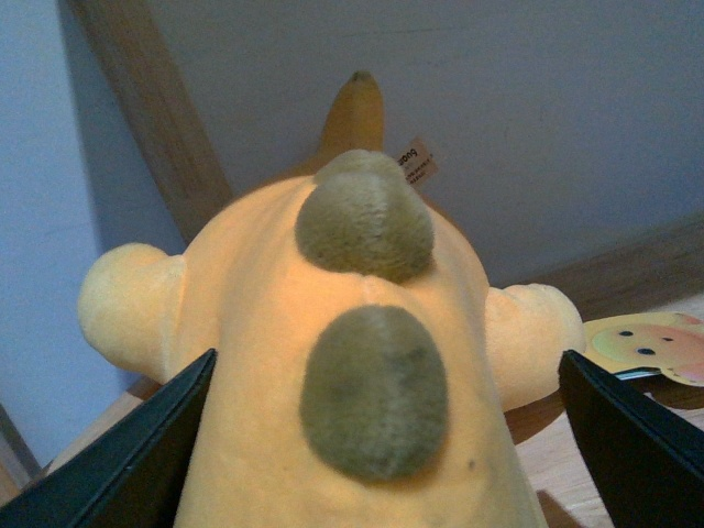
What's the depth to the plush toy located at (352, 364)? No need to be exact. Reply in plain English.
The depth is 7 centimetres.

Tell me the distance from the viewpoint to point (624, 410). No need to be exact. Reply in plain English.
Somewhere near 8 centimetres.

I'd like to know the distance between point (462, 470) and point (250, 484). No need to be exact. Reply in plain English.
About 3 centimetres apart.

